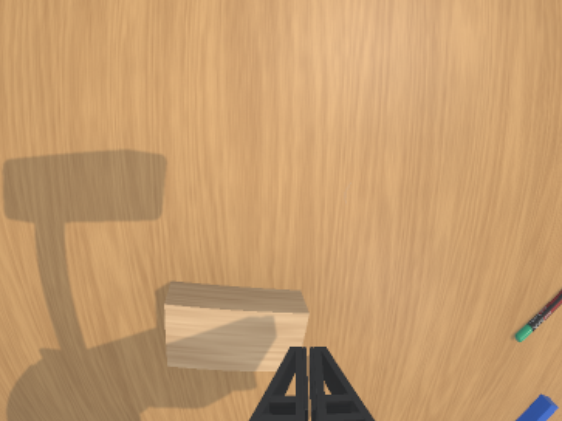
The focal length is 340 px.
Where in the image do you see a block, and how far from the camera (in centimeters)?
(233, 325), 12.8 centimeters

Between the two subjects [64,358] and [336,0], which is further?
[64,358]

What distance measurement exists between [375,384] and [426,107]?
15.2 cm

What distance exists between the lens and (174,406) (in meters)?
0.161

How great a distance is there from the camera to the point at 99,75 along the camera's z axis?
109 millimetres

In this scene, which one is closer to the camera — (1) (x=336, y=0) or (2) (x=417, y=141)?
(1) (x=336, y=0)

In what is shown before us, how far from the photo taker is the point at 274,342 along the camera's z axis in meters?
0.133

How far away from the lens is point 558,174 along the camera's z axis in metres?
0.152

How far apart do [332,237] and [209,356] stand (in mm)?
72

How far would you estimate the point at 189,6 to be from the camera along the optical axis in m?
0.107

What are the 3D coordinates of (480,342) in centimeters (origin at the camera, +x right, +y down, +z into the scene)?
(12.7, 8.5, 18.1)

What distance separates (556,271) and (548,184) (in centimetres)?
7.0

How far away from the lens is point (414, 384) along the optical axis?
0.182 metres

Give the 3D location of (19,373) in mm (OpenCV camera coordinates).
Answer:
(-155, 92, 143)

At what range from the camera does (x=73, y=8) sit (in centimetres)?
9.9

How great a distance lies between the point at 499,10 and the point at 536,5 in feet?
0.102

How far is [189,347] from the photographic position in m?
0.128
